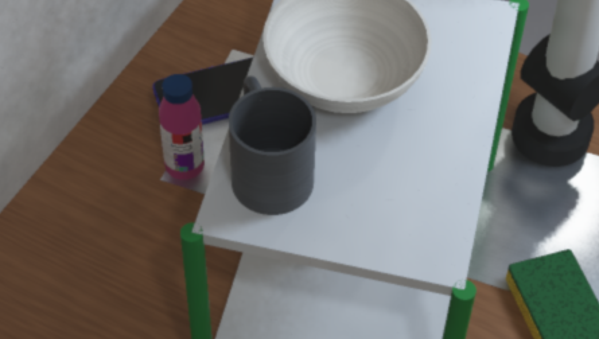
what is the distance from camera to the bottle at [181, 128] minus the distance to the mug at [272, 132]
Use inches. A rough figure will do. Return JSON.
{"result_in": 10}
If you measured straight from the surface at [517, 303] to the mug at [272, 132] with a ruler, what would you get (inches)? A rough figure will do. Return JSON.
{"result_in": 15}
how far away is the bowl at [346, 43] from the camera in this shot
Use inches. A rough figure will do. Return JSON.
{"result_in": 46}
